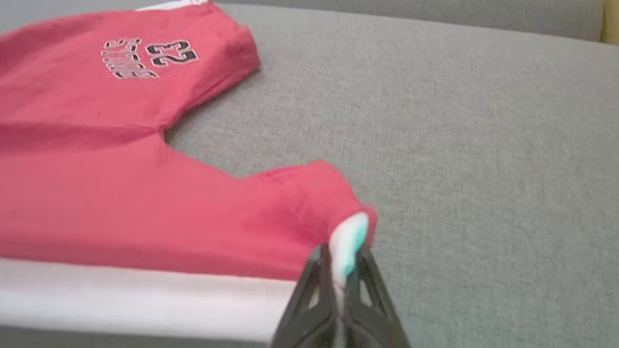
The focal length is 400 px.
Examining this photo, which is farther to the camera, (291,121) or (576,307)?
(291,121)

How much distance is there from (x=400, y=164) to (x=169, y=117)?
14.5 cm

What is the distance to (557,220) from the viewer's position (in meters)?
0.216

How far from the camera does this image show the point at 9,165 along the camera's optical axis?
0.738ft

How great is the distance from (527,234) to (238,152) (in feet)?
0.570

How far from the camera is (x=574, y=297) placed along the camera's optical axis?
18.7 centimetres

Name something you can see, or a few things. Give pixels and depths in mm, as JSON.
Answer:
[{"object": "shorts", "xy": [57, 167], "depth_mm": 223}]

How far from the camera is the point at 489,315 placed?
0.184m

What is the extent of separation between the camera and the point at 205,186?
20.9 centimetres

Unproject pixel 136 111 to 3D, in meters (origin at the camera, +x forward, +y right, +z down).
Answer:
(0.264, -0.107, -0.038)

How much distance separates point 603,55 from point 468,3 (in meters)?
0.192

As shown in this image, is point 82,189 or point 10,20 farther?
point 10,20

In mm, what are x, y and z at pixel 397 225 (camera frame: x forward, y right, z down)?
(216, 48, 28)

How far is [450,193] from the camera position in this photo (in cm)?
22.9

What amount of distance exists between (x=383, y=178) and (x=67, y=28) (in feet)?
0.871

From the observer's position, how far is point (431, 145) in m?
0.253

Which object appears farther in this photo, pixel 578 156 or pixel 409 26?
pixel 409 26

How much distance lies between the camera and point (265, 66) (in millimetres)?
312
